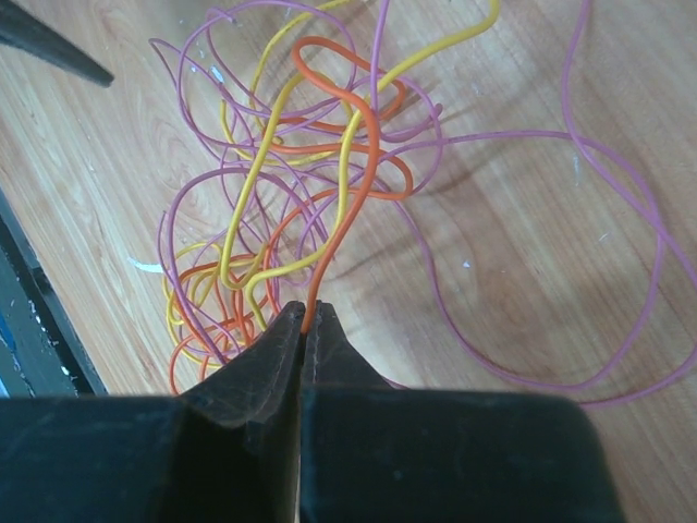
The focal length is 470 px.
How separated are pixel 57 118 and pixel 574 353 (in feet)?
0.870

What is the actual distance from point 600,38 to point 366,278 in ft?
0.310

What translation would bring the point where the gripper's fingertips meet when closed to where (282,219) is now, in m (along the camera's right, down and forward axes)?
(-0.011, -0.033, 0.028)

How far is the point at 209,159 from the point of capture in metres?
0.189

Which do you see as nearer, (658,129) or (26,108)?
(658,129)

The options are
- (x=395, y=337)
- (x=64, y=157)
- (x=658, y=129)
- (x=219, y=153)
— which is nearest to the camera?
(x=658, y=129)

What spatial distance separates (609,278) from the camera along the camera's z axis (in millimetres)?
124

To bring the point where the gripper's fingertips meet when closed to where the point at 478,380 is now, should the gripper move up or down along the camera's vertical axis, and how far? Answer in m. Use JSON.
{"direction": "down", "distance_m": 0.021}

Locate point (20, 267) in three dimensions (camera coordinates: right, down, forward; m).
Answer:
(-0.236, 0.004, 0.321)

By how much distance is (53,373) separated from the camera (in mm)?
329

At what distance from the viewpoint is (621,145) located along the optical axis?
115 mm

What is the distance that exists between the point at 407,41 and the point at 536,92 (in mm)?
39

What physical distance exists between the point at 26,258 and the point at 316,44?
0.956 feet

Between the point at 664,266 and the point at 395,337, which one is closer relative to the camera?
the point at 664,266

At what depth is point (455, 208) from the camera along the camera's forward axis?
140 millimetres

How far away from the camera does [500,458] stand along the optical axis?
0.031 m

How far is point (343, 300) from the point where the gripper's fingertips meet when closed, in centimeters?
2.7

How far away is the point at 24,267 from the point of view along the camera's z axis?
1.058ft

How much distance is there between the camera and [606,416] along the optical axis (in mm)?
134

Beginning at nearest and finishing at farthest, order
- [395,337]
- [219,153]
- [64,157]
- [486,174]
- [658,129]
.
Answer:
[658,129], [486,174], [395,337], [219,153], [64,157]

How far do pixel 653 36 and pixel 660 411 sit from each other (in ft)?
0.303

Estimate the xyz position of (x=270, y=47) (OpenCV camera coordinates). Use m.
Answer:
(-0.027, -0.073, 0.158)

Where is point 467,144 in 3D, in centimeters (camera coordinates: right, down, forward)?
(3.3, -3.3, 13.4)

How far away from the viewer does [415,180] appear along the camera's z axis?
0.145 m

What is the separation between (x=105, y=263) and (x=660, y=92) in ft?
0.841

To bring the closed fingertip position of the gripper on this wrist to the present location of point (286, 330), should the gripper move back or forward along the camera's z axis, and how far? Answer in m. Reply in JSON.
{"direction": "back", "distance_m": 0.034}

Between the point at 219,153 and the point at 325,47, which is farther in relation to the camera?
the point at 219,153
